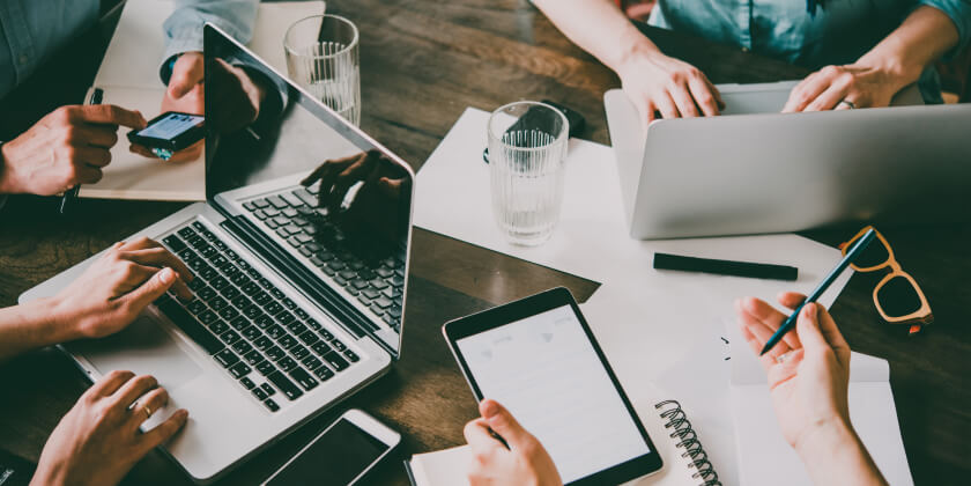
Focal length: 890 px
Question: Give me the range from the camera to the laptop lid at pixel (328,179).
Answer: 78.1 centimeters

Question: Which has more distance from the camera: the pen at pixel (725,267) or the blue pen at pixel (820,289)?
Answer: the pen

